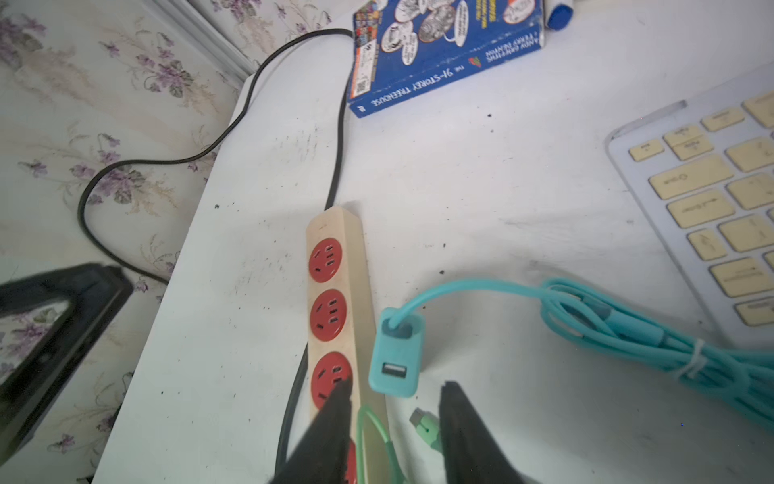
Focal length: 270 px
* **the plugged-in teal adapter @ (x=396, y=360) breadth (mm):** 26
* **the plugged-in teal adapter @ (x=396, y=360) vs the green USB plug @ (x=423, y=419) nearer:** plugged-in teal adapter
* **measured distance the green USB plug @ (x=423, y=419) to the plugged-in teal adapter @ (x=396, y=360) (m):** 0.060
